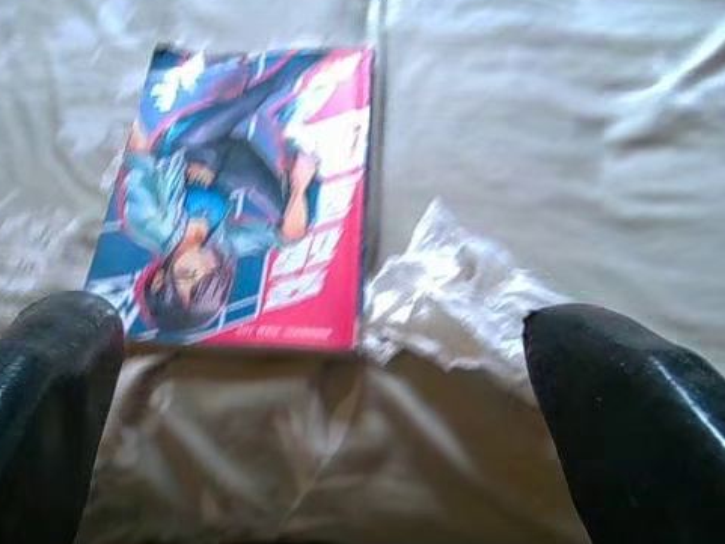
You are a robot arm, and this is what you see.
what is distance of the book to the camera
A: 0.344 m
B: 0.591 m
A
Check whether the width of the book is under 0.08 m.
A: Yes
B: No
B
